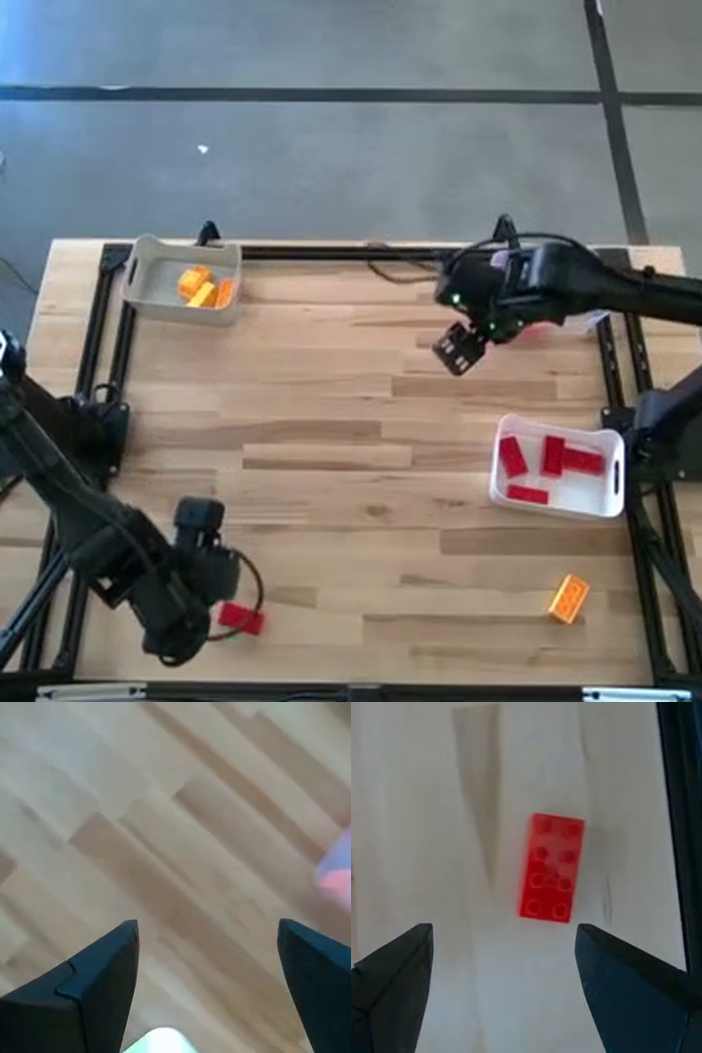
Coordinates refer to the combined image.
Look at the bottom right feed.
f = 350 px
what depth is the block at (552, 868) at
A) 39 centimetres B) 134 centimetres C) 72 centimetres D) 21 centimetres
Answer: D
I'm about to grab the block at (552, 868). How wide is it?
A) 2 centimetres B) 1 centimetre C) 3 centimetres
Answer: C
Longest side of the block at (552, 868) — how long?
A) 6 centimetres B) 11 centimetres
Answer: A
